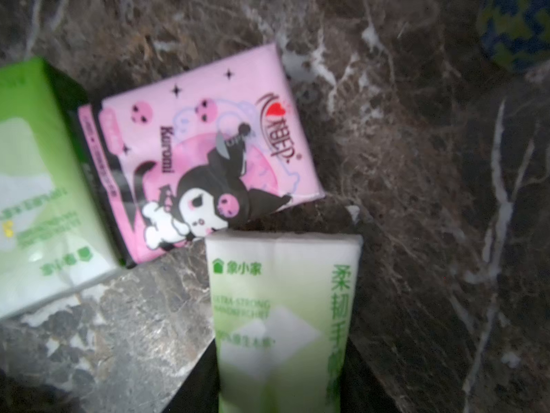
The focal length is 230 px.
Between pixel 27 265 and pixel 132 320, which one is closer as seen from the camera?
pixel 27 265

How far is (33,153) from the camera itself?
0.247 feet

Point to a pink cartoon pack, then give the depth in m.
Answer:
(201,153), 0.076 m

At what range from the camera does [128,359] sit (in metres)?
0.10

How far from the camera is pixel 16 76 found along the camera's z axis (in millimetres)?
77

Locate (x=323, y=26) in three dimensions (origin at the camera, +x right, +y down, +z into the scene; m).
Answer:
(0.022, -0.076, 0.107)

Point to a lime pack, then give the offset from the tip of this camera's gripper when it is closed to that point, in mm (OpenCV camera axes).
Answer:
(279, 322), offset (0, -18, -21)

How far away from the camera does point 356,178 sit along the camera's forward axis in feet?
0.35

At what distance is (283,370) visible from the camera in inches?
2.88

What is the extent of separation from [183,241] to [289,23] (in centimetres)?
10.0

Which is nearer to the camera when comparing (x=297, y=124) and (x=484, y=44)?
(x=297, y=124)

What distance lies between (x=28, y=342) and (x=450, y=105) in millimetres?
216

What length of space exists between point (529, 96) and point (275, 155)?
0.421 feet

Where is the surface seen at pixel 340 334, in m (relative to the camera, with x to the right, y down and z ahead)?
(0.021, 0.038, 0.073)

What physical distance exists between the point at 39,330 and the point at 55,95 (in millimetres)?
94

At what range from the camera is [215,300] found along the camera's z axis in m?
0.07

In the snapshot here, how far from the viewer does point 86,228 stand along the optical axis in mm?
76

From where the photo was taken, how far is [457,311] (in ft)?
0.35
